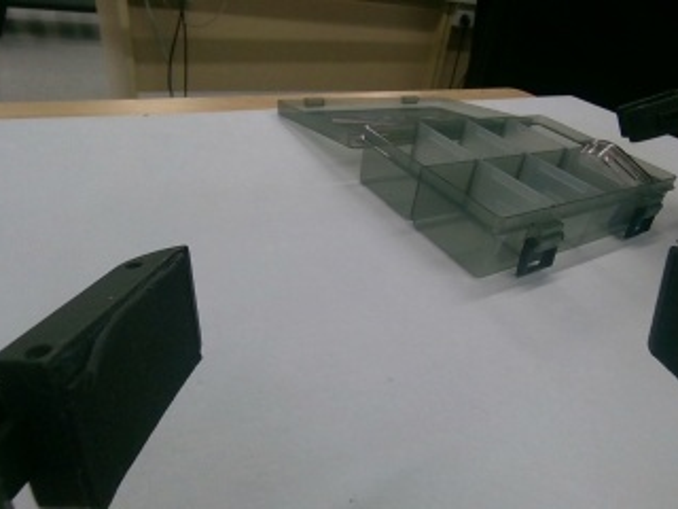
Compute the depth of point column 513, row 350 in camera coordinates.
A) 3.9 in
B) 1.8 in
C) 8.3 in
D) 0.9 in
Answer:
C
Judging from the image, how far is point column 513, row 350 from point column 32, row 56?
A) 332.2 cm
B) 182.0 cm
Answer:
A
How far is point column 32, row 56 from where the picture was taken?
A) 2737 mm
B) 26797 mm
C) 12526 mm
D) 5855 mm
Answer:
A
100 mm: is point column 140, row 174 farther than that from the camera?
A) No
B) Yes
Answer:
B
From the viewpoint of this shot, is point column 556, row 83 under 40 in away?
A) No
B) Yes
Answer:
A
